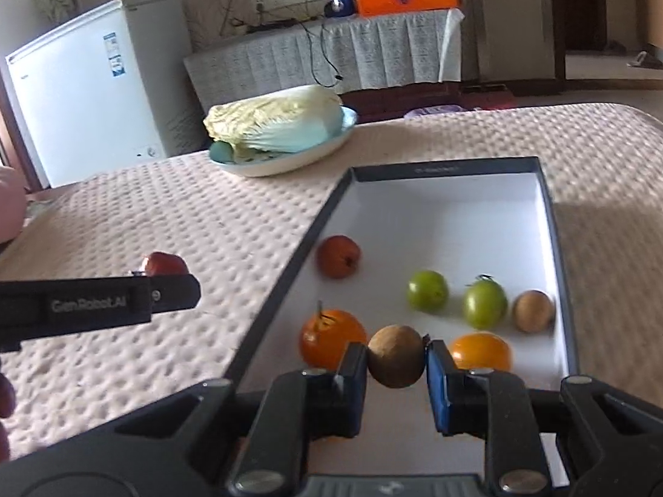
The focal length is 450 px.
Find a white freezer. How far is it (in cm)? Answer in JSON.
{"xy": [102, 83], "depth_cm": 155.9}
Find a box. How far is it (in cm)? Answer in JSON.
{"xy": [502, 229], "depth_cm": 35.3}
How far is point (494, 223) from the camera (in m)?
0.359
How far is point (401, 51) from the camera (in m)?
1.681
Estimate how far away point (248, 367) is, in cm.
23.0
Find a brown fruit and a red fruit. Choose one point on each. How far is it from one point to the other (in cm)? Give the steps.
Brown fruit: pixel (396, 355), depth ≈ 12.4 cm
Red fruit: pixel (339, 256), depth ≈ 32.0 cm
Difference in the image plane ≈ 4.5 cm
Depth difference = 32.0 - 12.4 = 19.6 cm
Straight-line distance = √(difference in the image plane² + depth difference²) = √(4.5² + 19.6²) = 20.1 cm
